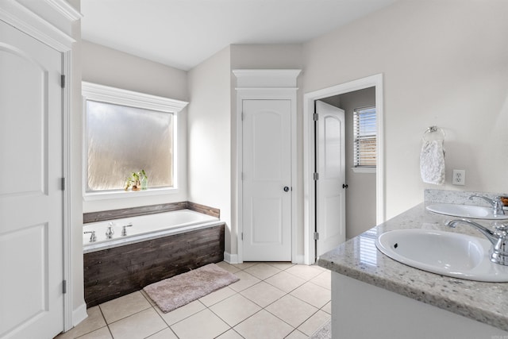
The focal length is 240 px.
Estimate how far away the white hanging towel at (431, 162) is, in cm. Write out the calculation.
Edges: (433, 139), (433, 184)
Physical size ≈ 33.7 cm
Size in the image = 184 - 139 = 45 px
Distance = focal length · physical size / size in the image = 240 · 33.7 / 45 = 179.7 cm
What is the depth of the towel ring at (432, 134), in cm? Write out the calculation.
Edges: (422, 134), (445, 134)
Physical size ≈ 17.8 cm
Size in the image = 445 - 422 = 23 px
Distance = focal length · physical size / size in the image = 240 · 17.8 / 23 = 185.7 cm
